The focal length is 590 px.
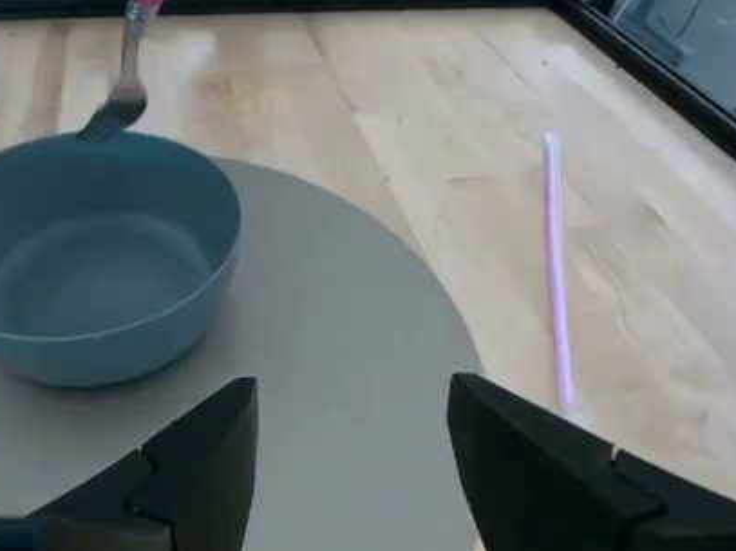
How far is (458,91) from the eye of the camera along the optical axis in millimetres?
569

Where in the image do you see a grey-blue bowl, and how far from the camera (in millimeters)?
(76, 279), 329 millimeters

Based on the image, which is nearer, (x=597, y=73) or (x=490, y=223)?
(x=490, y=223)

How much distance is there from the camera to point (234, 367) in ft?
1.005

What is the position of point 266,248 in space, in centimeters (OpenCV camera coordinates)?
(-6.7, -1.8, 37.7)

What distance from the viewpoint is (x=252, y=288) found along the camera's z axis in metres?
0.351

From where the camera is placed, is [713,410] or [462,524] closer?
[462,524]

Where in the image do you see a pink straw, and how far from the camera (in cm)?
(556, 266), 40.6 cm

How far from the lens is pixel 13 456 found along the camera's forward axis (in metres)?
0.250

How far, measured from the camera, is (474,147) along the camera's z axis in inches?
19.77

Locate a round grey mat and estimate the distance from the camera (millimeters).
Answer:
[311, 420], 292 millimeters

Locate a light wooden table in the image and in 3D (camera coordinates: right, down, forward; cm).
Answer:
(474, 116), at (9.2, -14.1, 53.9)

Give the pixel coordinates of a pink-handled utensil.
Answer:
(134, 51)

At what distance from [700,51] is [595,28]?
10.150 ft

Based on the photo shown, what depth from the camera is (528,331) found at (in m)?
0.361

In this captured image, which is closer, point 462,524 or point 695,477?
point 462,524

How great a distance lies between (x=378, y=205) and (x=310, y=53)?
9.58 inches

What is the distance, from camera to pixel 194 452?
0.069 meters

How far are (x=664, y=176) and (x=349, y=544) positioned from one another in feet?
1.338

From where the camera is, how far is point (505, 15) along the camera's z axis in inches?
28.28

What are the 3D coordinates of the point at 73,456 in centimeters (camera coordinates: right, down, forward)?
(-13.8, 8.5, 25.6)

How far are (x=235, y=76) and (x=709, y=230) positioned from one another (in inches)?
16.07
